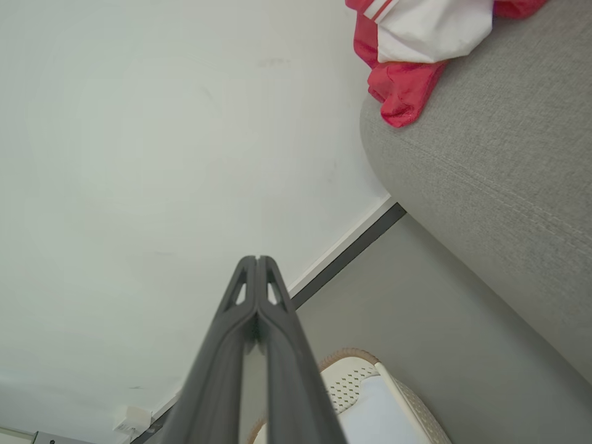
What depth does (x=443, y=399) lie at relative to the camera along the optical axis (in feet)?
1.511

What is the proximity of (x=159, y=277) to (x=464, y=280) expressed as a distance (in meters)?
0.622

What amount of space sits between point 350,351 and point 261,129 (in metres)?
0.409

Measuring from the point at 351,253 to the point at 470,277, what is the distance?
0.263 metres

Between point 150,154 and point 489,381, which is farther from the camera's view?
point 150,154

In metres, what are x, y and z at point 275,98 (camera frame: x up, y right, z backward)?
(0.215, -0.038, -0.539)

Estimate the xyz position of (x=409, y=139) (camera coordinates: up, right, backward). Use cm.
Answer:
(8.3, 11.4, -32.4)

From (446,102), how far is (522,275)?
0.160 meters

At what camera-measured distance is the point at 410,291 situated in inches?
23.89

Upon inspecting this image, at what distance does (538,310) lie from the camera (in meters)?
0.226

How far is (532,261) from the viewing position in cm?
20.9

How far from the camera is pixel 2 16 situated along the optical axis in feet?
1.256

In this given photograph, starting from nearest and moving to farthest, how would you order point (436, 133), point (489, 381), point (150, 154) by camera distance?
point (436, 133) → point (489, 381) → point (150, 154)

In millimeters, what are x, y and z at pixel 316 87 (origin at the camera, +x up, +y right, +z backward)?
(235, 33, -548)

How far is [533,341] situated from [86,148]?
0.766 m

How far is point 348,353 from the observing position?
17.57 inches

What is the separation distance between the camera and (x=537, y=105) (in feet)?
0.698

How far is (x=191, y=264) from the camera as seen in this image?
66.2 centimetres

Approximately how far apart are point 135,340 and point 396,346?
25.50 inches

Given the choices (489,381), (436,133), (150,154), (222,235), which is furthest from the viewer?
(222,235)

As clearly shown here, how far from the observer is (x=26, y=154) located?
0.474m

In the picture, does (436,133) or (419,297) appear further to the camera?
(419,297)

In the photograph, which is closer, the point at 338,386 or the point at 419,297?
the point at 338,386
